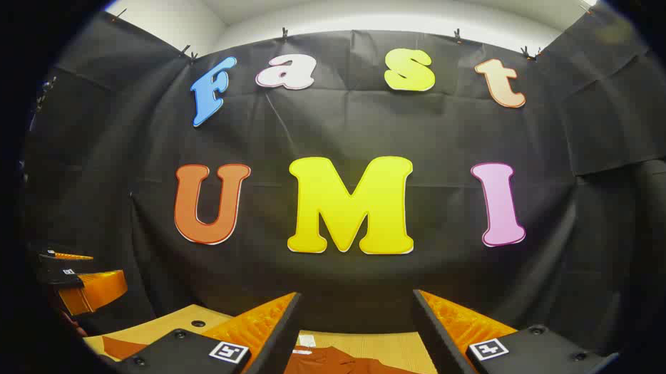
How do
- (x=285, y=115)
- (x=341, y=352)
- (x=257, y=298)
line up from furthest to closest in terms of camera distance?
(x=285, y=115), (x=257, y=298), (x=341, y=352)

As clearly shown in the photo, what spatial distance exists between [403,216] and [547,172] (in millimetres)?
577

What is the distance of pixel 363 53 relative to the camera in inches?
30.82

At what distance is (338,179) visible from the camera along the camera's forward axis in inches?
25.26

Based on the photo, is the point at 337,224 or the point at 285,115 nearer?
the point at 337,224

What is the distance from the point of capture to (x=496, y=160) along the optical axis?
59.6 cm

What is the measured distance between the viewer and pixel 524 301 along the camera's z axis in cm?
48.5

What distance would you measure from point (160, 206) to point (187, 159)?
0.23m

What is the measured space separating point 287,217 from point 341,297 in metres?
0.30

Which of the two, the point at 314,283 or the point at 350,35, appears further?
the point at 350,35

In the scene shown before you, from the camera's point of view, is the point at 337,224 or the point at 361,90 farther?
the point at 361,90

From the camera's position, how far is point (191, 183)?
27.98 inches

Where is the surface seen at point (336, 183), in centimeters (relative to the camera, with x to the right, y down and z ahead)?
(1.1, -1.1, 63.9)

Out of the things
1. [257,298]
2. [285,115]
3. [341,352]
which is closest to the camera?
[341,352]

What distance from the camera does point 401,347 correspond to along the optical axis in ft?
1.60

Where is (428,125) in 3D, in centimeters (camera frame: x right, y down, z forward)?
(30.4, -23.0, 67.3)

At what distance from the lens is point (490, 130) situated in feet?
2.07

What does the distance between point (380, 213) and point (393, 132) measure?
0.972 ft

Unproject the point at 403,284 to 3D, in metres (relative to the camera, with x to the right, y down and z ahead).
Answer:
(0.191, 0.310, 0.564)

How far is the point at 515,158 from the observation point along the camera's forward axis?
0.58m

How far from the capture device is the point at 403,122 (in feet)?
2.26

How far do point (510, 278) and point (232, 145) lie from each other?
3.481ft

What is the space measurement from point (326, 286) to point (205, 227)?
45.3 centimetres
